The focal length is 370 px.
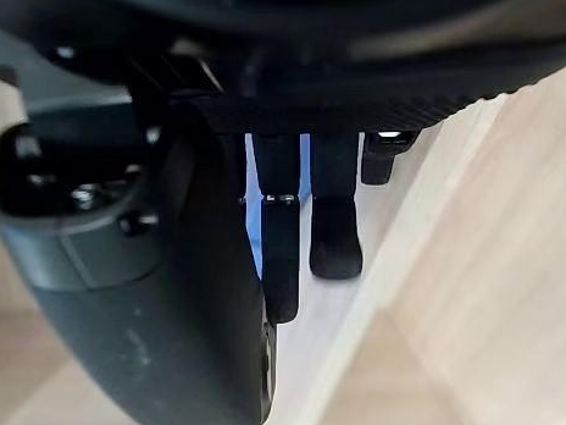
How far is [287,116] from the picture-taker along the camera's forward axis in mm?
76

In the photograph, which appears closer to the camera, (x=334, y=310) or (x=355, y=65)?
(x=355, y=65)

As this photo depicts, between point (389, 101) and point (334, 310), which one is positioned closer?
point (389, 101)

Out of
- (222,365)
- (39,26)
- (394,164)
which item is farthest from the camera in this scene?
(394,164)

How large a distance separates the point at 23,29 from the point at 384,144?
11.1 centimetres

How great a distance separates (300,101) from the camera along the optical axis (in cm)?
6.3

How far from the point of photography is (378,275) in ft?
0.556

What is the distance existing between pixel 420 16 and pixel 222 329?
56 mm

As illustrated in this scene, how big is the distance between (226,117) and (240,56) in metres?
0.023

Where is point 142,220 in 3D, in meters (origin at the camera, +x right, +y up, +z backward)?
(-0.018, -0.001, -0.049)

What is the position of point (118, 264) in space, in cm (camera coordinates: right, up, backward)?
(-2.1, -0.7, -5.0)

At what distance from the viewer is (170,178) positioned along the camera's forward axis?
0.053 metres

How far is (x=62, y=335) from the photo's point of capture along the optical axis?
0.187ft

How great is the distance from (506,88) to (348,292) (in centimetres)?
12.5

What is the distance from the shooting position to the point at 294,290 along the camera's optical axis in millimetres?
137

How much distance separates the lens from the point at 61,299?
52 millimetres

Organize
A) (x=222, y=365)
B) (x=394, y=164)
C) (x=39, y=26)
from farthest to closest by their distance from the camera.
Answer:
(x=394, y=164), (x=222, y=365), (x=39, y=26)

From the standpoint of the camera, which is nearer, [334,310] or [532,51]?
[532,51]

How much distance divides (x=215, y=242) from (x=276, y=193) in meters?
0.075

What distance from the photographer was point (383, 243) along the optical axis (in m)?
0.167

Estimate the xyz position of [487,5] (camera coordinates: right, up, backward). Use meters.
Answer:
(0.025, 0.025, -0.045)

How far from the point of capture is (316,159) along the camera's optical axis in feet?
0.439

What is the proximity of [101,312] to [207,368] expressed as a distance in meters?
0.022
